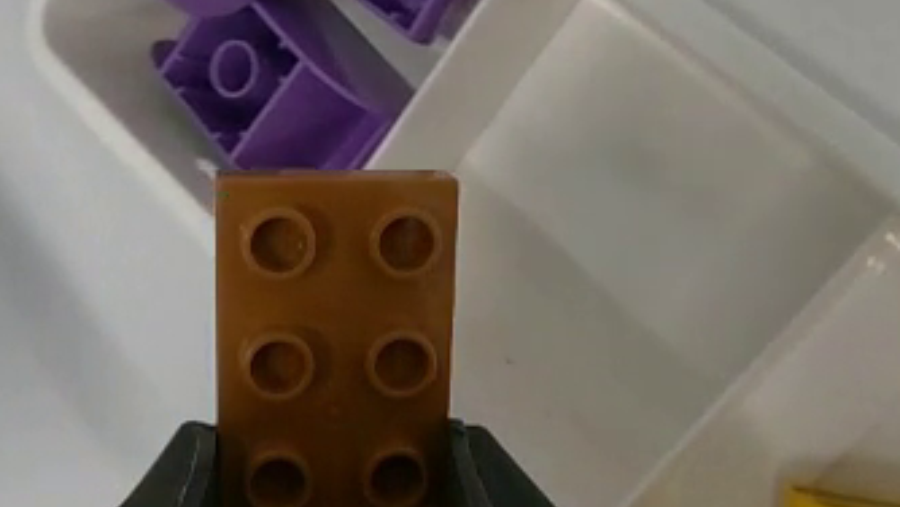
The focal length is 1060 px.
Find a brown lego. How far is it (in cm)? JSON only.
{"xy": [332, 262], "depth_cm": 13.7}
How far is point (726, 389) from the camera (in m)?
0.225
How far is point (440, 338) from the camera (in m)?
0.141
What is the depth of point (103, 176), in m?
0.326
